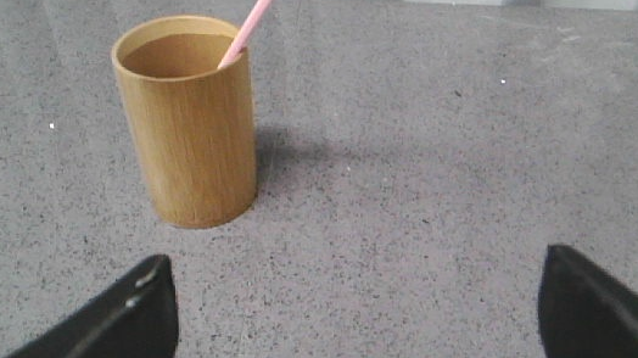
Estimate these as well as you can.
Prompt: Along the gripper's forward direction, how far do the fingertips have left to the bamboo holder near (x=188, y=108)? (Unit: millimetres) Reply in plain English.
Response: Measured along the approach axis, the fingertips are short of the bamboo holder near (x=188, y=108) by 242 mm.

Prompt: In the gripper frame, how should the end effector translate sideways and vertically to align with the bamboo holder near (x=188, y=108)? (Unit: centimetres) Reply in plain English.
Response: To center the bamboo holder near (x=188, y=108) on the tool axis, the gripper moves 10.6 cm left and 4.3 cm down.

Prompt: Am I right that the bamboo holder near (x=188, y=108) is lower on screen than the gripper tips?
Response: No.

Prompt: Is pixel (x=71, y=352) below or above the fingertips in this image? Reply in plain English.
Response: In the image, pixel (x=71, y=352) is below the fingertips.

